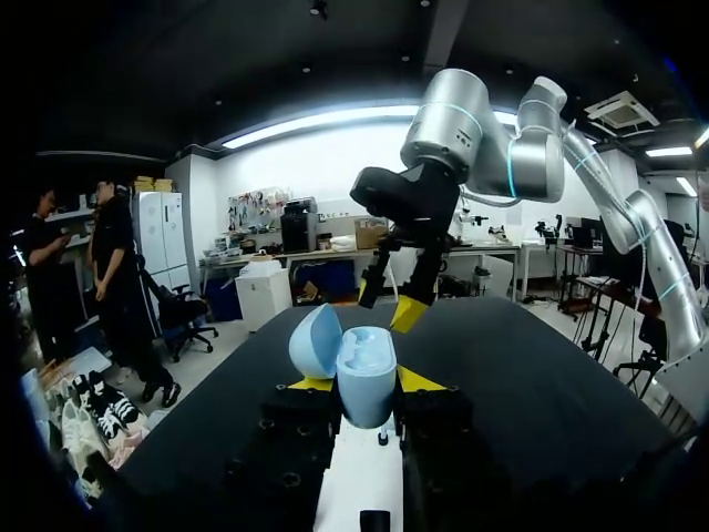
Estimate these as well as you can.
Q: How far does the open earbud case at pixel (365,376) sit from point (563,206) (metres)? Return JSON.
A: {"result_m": 4.12}
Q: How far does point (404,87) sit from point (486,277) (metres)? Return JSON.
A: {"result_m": 2.65}
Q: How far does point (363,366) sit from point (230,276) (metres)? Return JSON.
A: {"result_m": 3.73}
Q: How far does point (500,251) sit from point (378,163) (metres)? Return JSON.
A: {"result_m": 1.94}
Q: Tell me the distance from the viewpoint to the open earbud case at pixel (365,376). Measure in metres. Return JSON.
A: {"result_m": 0.09}
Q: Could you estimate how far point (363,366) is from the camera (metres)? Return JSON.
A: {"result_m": 0.09}
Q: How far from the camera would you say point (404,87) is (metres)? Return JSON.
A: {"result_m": 2.21}
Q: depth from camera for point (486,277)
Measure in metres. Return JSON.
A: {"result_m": 2.63}
